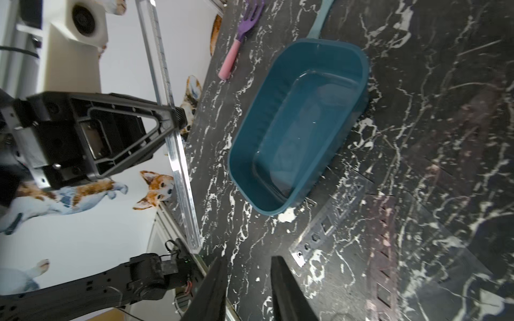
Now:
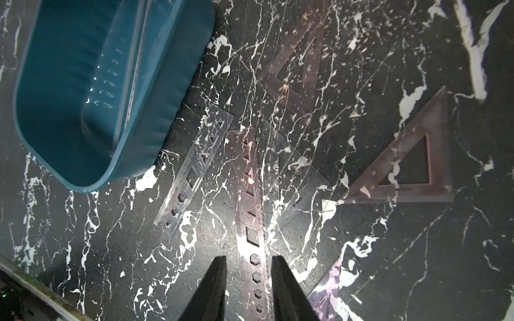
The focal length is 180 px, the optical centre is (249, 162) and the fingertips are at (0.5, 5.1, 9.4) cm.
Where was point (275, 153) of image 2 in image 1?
[417, 225]
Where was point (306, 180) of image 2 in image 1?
[458, 261]
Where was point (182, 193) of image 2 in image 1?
[315, 234]
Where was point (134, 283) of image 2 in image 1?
[266, 290]
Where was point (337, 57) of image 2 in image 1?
[510, 147]
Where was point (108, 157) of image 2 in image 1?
[271, 193]
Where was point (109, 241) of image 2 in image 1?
[252, 251]
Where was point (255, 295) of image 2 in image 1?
out of view
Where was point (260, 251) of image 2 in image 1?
[390, 313]
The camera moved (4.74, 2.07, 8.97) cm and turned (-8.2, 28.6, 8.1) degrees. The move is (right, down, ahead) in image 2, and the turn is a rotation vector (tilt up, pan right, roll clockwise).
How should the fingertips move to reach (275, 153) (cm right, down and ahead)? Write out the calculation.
Match in image 1: (417, 225)
Lens distortion: small
Without the rotation = (417, 225) rotated by (8.2, -28.6, -8.1) degrees = (297, 173)
Shift in x = 297 - 275 = 22 px
Pixels from centre = 297 - 249 = 48 px
Depth = (focal length × move right - pixels from centre × move ahead) / shift = (180 × 4.74 - 48 × 8.97) / 22 = (853.2 - 430.56) / 22 = 422.64 / 22 = 19.2 cm
Right of the camera = (x - centre x) × depth / focal length = (275 - 249) × 19.2 / 180 = 2.8 cm
Down from the camera = (y - centre y) × depth / focal length = (153 - 162) × 19.2 / 180 = -1.0 cm
Offset = (right, down, depth) - fingertips = (2.8, -1.0, 19.2) - (0.5, 5.1, 9.4) = (2.3, -6.1, 9.8) cm
Between the fingers? no
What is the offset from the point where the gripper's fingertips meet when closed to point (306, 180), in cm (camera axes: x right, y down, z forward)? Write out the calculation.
Match in image 1: (458, 261)
Lens distortion: small, but non-square pixels can throw off triangulation
Depth ≈ 18.0 cm
Right of the camera ≈ 5.7 cm
Down from the camera ≈ 1.6 cm
Offset = (right, down, depth) - fingertips = (5.7, 1.6, 18.0) - (0.5, 5.1, 9.4) = (5.2, -3.5, 8.6) cm
Between the fingers? no
